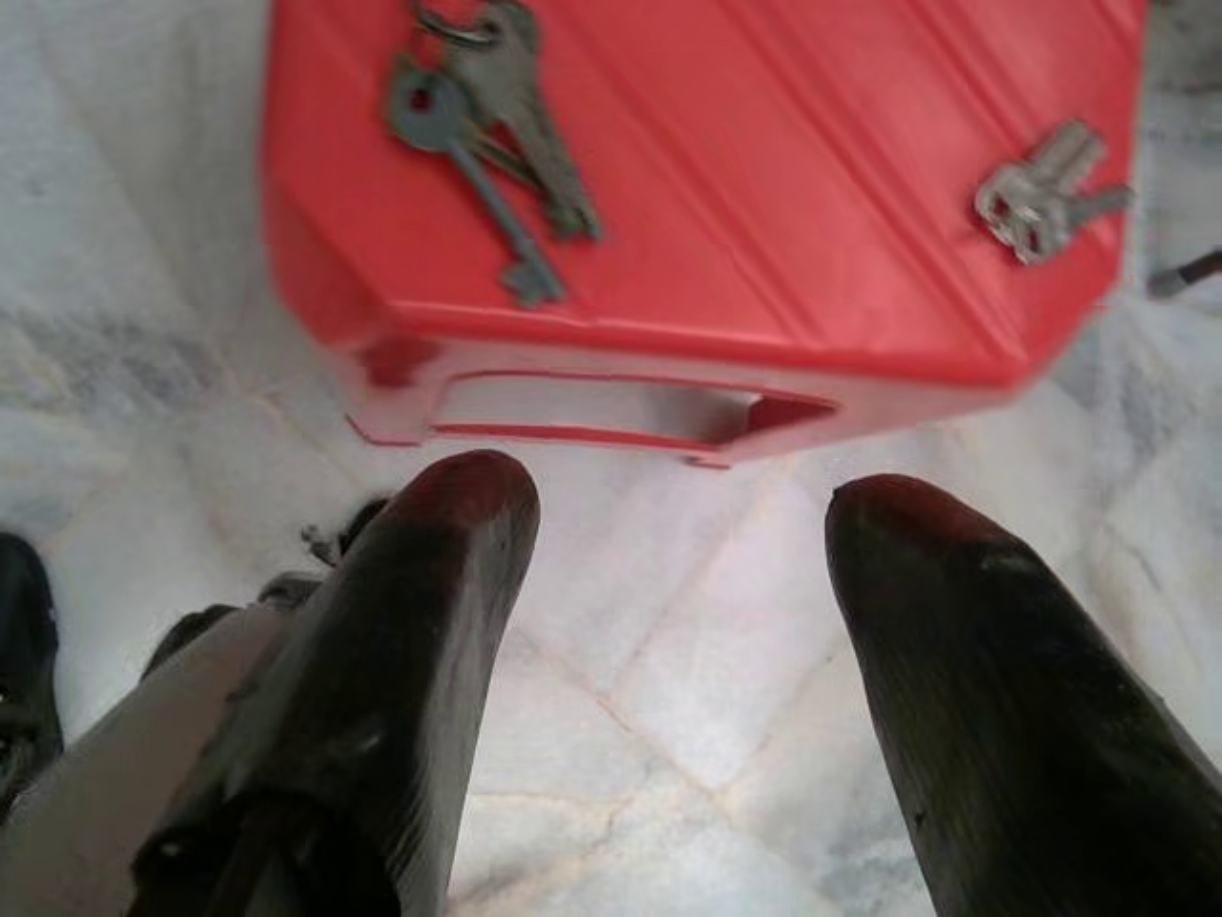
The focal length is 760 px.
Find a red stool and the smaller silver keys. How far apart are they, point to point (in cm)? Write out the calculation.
Red stool: at (762, 174), depth ≈ 21.6 cm
Smaller silver keys: at (1039, 186), depth ≈ 23.4 cm
Gap across the image ≈ 9.1 cm
Depth gap = 23.4 - 21.6 = 1.8 cm
Straight-line distance = √(gap across the image² + depth gap²) = √(9.1² + 1.8²) = 9.3 cm
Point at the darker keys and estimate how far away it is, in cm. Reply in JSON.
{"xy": [485, 119], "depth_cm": 19.1}
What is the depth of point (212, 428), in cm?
57.7
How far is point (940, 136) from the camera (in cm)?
22.8
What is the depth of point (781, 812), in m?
0.685
